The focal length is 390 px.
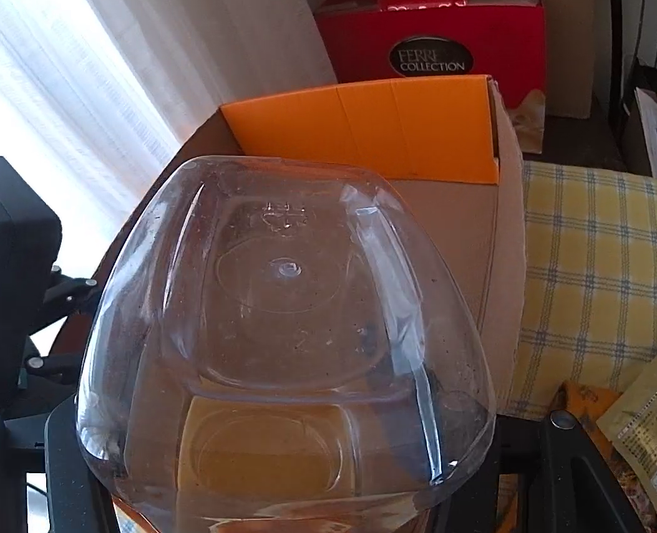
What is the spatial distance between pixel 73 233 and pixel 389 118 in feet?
1.091

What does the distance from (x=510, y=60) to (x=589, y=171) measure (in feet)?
0.744

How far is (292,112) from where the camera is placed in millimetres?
291

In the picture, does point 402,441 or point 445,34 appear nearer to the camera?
point 402,441

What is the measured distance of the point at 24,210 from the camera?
0.293ft

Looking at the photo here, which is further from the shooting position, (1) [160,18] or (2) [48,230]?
(1) [160,18]

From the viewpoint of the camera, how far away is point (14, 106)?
0.238 m

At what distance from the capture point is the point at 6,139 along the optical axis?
247mm

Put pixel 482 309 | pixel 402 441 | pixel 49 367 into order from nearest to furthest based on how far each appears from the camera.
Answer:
1. pixel 402 441
2. pixel 49 367
3. pixel 482 309

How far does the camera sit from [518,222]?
163mm

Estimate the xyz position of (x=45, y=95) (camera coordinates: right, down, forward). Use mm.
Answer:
(-233, -140, 232)

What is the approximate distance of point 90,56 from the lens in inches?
9.01

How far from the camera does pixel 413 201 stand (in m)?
0.298

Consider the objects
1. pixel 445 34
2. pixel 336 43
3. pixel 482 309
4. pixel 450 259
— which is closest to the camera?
pixel 482 309

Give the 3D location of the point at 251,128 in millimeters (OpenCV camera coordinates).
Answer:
(-66, -122, 320)

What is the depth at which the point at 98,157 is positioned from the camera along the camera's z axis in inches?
11.75

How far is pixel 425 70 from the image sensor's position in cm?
46.3

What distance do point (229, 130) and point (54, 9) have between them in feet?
0.639

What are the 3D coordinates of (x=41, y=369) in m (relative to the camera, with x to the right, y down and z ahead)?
(-0.120, 0.049, 0.128)

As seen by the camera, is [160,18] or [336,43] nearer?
[160,18]

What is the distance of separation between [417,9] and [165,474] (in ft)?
1.652

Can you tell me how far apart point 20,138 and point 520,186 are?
40.1cm

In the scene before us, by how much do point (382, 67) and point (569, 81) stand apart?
0.310 metres
